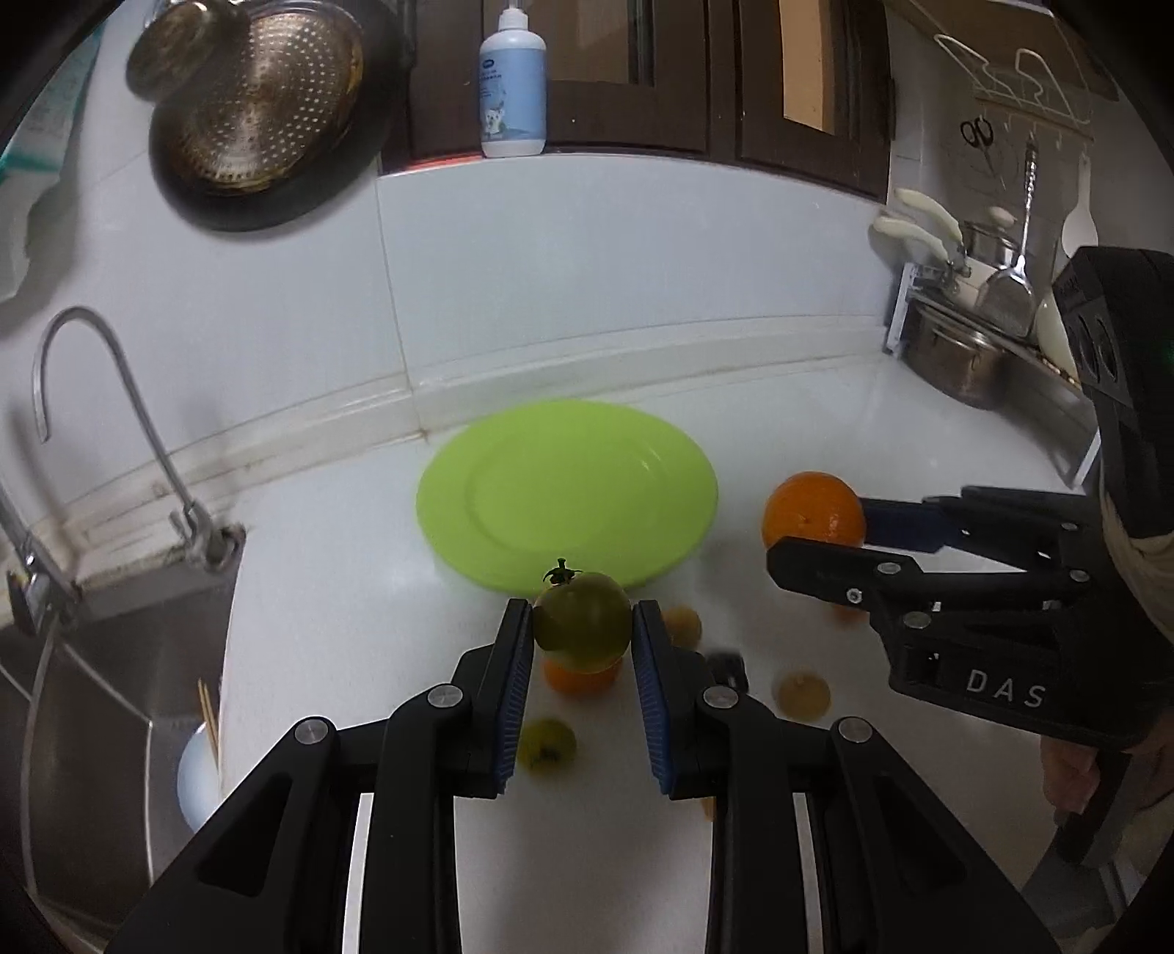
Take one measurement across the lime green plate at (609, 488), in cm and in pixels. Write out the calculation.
Actual span ≈ 21.6 cm
Edge pixels: (417, 510), (715, 482)
Span in pixels = √((715 - 417)² + (510 - 482)²) = 299 px
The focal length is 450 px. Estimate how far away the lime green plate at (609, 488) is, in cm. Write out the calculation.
Distance from the camera = focal length × actual span / span in pixels = 450 × 21.6 / 299 = 32.5 cm
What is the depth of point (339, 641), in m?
0.241
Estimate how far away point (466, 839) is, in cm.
15.9
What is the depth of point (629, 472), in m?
0.352
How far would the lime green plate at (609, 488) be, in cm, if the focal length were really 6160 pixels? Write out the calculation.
Distance from the camera = focal length × actual span / span in pixels = 6160 × 21.6 / 299 = 445.0 cm
